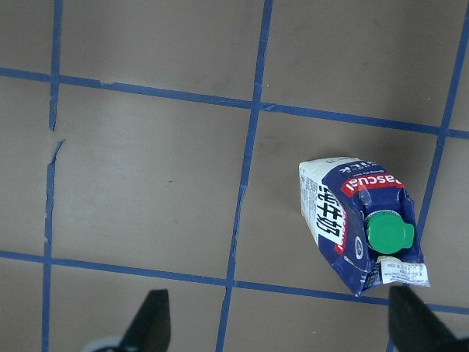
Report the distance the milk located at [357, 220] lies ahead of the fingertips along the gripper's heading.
Approx. 0.122 m
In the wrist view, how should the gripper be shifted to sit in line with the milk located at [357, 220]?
0.071 m to the right / 0.002 m up
